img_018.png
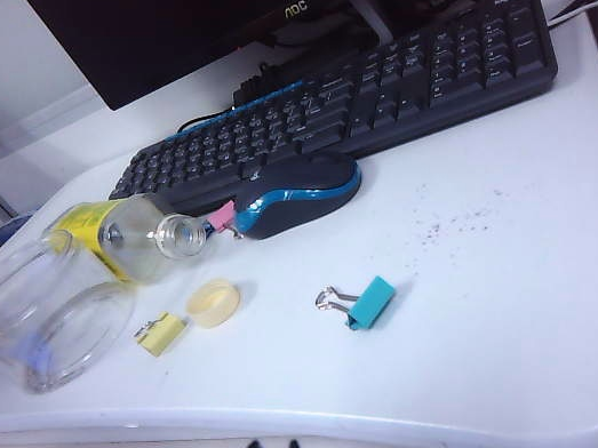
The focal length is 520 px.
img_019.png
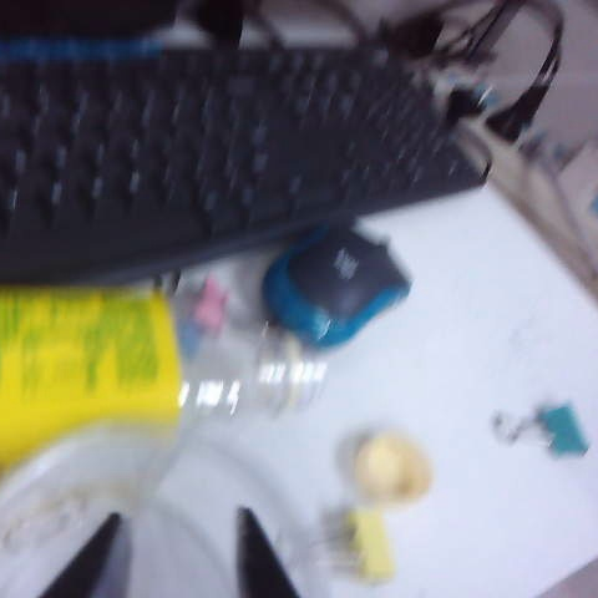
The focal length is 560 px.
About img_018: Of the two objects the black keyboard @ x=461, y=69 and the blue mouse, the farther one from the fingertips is the black keyboard.
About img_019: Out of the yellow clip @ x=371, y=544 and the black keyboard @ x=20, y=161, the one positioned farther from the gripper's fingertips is the black keyboard.
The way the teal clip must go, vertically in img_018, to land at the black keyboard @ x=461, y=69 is up.
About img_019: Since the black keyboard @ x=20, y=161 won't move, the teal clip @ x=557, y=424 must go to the left in the image to meet it.
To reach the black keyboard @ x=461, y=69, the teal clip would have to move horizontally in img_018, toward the right.
